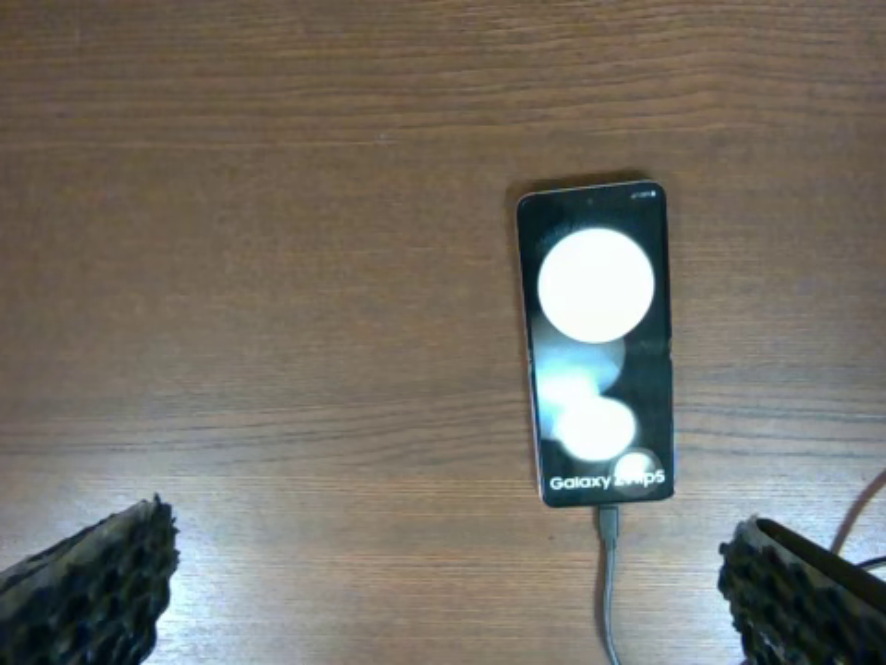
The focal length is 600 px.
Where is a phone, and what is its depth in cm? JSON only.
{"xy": [595, 270], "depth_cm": 29.3}
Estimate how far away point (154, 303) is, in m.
0.320
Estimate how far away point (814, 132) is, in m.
0.280
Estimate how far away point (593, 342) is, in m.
0.301
